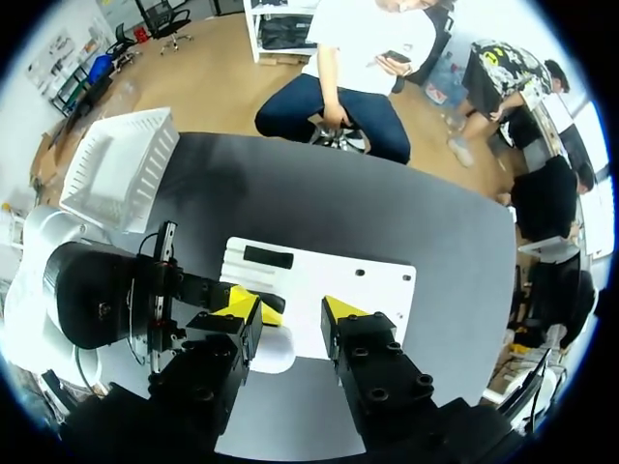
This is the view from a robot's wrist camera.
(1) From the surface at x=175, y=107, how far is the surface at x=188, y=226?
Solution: 163 cm
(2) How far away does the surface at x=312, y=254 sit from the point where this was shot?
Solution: 29 cm
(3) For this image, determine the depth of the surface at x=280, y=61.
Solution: 135 cm
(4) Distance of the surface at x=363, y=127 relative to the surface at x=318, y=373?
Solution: 80 cm
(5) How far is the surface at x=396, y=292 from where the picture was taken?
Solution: 28 cm
